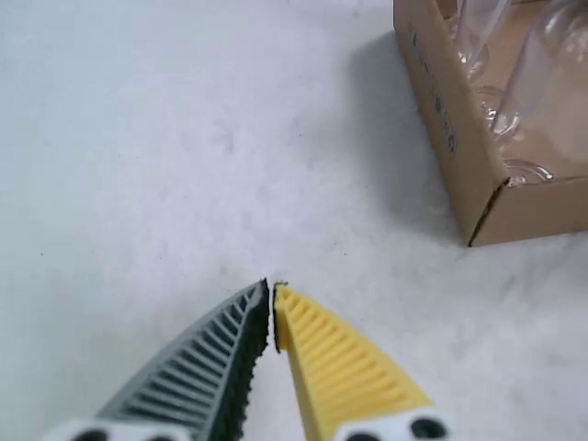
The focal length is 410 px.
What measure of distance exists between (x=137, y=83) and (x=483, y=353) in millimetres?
272

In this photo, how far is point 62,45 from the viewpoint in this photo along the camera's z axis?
333 mm

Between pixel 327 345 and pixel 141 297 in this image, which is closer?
pixel 327 345

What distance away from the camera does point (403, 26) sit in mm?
256

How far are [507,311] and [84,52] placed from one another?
1.106 feet

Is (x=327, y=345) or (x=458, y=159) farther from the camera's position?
(x=458, y=159)

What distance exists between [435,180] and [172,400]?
0.172 meters

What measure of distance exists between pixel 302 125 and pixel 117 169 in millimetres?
118

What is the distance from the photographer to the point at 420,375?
17.0 cm

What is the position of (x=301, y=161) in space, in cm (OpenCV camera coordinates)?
(0.4, -3.4, 23.5)

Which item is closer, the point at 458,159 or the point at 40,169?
the point at 458,159

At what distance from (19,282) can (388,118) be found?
226 mm

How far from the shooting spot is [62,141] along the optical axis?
279 mm

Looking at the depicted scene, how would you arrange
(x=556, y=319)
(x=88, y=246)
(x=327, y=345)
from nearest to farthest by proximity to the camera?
1. (x=327, y=345)
2. (x=556, y=319)
3. (x=88, y=246)

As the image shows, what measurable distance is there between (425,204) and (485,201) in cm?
4.5

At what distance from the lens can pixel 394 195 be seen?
21.3 cm

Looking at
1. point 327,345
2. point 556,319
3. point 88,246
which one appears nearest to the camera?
point 327,345

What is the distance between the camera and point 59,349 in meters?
0.206

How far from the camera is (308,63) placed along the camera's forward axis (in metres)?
0.274

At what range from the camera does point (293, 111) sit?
0.255 metres

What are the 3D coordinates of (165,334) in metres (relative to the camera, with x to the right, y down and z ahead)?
(-0.062, 0.054, 0.200)

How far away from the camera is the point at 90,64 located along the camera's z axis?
1.030 feet

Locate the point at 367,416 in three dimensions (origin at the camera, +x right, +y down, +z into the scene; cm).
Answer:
(1.5, 3.9, 8.4)
